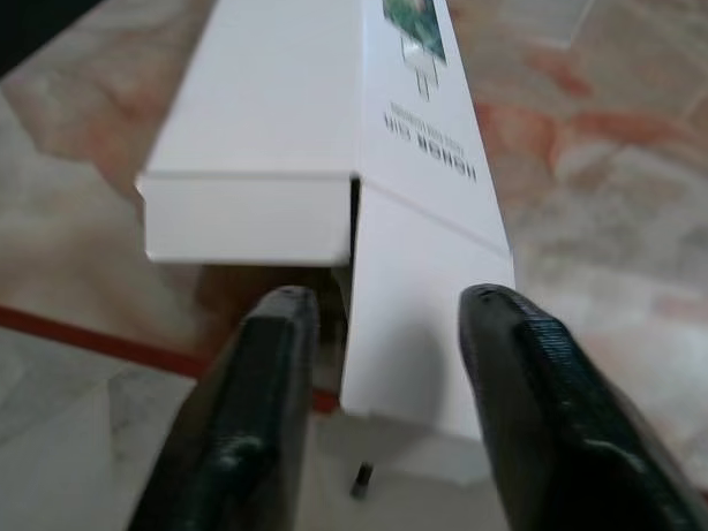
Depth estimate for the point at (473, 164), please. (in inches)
6.7
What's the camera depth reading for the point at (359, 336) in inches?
4.0
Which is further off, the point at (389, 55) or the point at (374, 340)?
point at (389, 55)
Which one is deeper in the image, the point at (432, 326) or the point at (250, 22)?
point at (250, 22)
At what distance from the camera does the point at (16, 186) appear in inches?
6.5
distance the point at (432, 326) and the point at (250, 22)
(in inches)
5.3
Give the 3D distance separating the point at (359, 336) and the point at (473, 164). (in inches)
3.8
